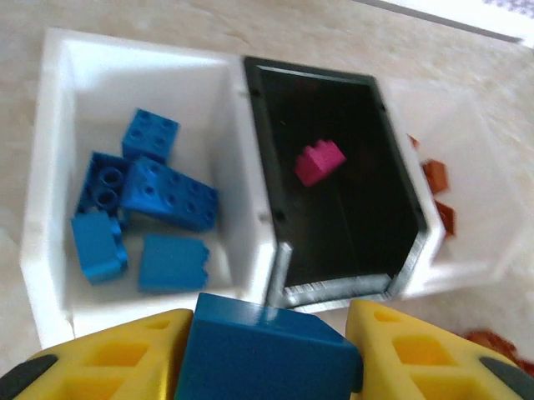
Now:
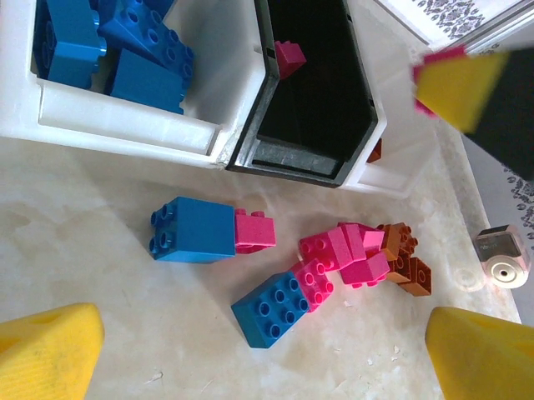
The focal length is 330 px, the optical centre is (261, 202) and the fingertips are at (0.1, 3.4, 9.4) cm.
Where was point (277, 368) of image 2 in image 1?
out of view
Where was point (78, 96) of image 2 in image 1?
[108, 310]
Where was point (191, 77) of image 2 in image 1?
[216, 217]
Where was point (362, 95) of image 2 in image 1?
[406, 203]
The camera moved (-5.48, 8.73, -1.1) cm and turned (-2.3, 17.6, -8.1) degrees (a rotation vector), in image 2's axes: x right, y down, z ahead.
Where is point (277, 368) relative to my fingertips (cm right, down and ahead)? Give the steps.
Match in image 1: out of view, so can't triangulate
Depth by eye ≈ 22.9 cm
Right of the camera ≈ 1.1 cm
Down from the camera ≈ 11.7 cm
Offset = (right, down, depth) - fingertips = (1.1, 11.7, 22.9) - (0.1, 3.4, 9.4) = (1.0, 8.3, 13.5) cm
Between the fingers? no
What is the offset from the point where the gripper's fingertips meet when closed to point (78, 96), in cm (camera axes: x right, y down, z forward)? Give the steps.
Match in image 1: (108, 310)
Lens distortion: small
With the camera's turn undone = (108, 310) rotated by (2.3, -17.6, 8.1) degrees = (-55, 283)
Shift in y = 283 - 96 = 187 px
Pixels from centre = 283 - 202 = 81 px
Depth = (focal length × move down - pixels from centre × move ahead) / shift = (330 × 8.73 - 81 × (-1.1)) / 187 = (2880.9 - (-89.1)) / 187 = 2970 / 187 = 15.9 cm
Right of the camera = (x - centre x) × depth / focal length = (78 - 261) × 15.9 / 330 = -8.8 cm
Down from the camera = (y - centre y) × depth / focal length = (96 - 202) × 15.9 / 330 = -5.1 cm
Offset = (right, down, depth) - fingertips = (-8.8, -5.1, 15.9) - (0.1, 3.4, 9.4) = (-8.9, -8.5, 6.5) cm
Between the fingers? no
